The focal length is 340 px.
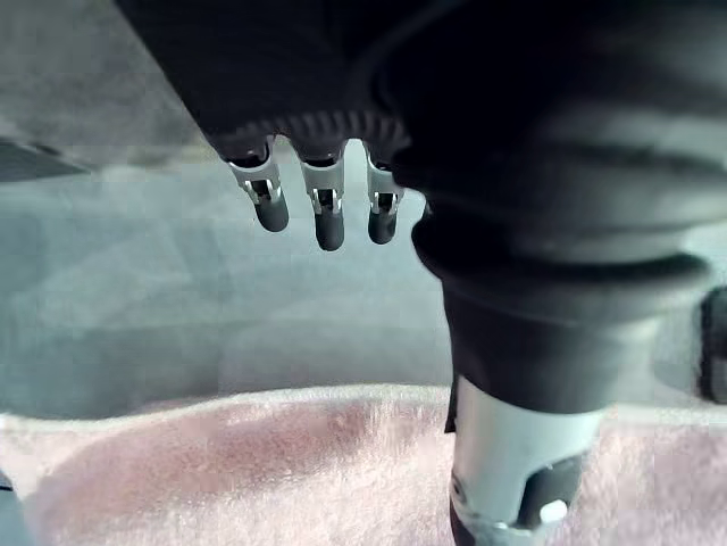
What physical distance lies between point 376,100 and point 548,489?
3.37 inches

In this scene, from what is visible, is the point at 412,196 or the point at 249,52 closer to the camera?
the point at 249,52

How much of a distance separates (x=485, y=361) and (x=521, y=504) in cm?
3.6

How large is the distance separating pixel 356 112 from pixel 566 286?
51 millimetres

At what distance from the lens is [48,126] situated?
15.5cm

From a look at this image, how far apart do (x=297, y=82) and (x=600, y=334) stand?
0.07 meters

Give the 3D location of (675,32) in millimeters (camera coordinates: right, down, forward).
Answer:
(34, -29, 38)

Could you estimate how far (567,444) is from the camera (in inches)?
2.65

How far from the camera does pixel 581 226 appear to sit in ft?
0.16

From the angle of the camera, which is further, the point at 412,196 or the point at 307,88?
the point at 412,196

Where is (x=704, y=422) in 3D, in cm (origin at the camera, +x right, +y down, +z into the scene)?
(18.1, 7.4, 18.4)

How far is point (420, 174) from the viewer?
59 mm

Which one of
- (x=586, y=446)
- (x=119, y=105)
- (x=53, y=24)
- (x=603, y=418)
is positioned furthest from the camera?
(x=603, y=418)

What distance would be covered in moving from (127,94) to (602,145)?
0.606 feet

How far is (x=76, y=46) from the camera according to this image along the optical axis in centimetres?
12.3

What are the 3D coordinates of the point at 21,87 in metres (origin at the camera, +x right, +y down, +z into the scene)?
(-0.142, -0.080, 0.134)

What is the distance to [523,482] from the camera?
0.239 ft

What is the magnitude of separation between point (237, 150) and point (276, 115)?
1.18 inches

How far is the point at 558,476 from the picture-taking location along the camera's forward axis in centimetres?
7.1

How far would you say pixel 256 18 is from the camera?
5.4 centimetres

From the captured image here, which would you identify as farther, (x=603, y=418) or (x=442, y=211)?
(x=603, y=418)

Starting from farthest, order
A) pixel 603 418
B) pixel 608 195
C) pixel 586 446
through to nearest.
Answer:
pixel 603 418
pixel 586 446
pixel 608 195

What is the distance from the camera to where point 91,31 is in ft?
0.39
